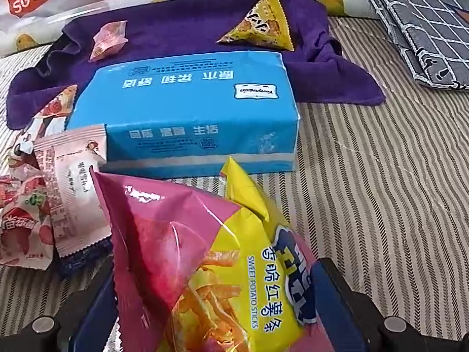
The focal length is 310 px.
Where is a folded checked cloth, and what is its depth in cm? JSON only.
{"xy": [442, 22], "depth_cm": 31.1}
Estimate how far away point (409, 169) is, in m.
0.215
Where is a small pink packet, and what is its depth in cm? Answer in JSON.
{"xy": [107, 39], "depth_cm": 34.5}
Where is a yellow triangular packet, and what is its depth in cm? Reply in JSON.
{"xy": [262, 24], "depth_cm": 30.3}
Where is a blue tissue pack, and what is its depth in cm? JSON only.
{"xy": [193, 113], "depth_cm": 18.6}
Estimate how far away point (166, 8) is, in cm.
38.8
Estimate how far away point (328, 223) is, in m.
0.193
